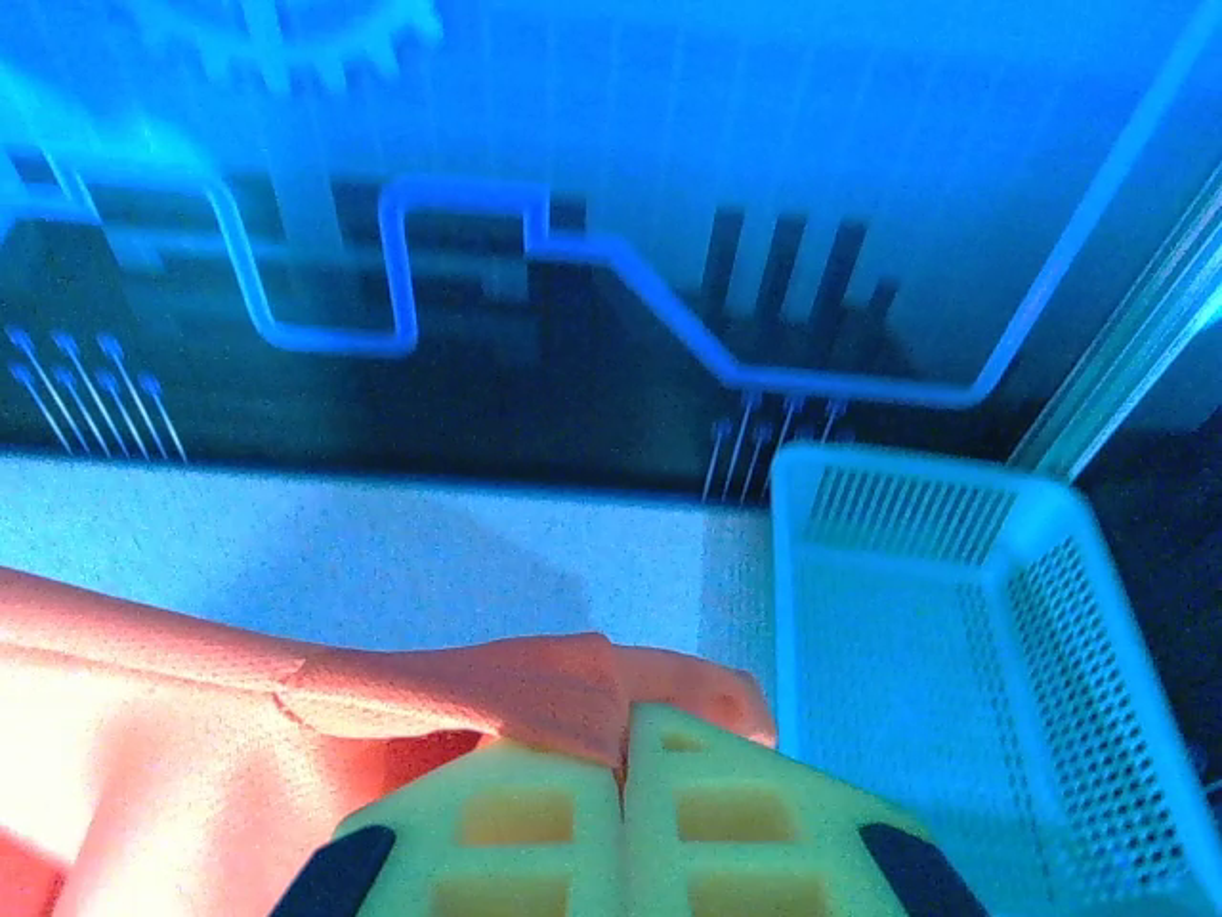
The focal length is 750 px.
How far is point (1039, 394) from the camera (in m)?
0.608
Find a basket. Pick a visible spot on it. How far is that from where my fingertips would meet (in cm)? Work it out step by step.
Where the fingertips would meet: pixel (625, 744), depth ~ 9.3 cm
Basket: pixel (965, 669), depth ~ 61.3 cm
Ahead = object depth - fingertip depth = 61.3 - 9.3 = 52.0 cm
Right of the fingertips ~ 28.9 cm
Down from the fingertips ~ 13.3 cm
Distance = sqrt(ahead**2 + right**2 + down**2) = sqrt(52.0**2 + 28.9**2 + 13.3**2) = 61.0 cm
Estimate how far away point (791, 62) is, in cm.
43.4
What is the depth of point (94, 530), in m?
0.640
